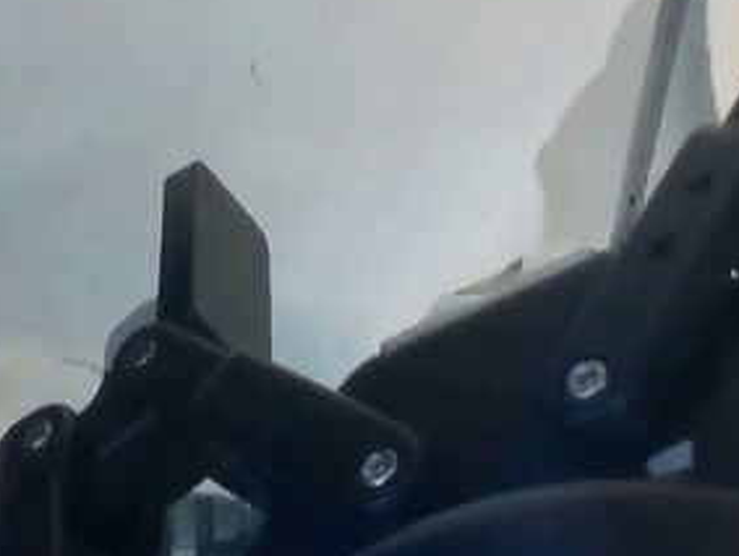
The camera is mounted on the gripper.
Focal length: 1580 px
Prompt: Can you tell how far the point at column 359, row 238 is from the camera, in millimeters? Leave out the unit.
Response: 602

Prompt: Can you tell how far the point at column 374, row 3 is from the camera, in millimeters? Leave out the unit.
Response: 536

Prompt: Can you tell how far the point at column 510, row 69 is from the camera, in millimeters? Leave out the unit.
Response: 550

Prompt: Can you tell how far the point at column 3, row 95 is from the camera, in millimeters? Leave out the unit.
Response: 567

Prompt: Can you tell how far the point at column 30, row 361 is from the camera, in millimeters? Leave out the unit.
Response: 651

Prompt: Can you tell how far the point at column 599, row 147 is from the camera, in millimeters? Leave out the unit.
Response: 570

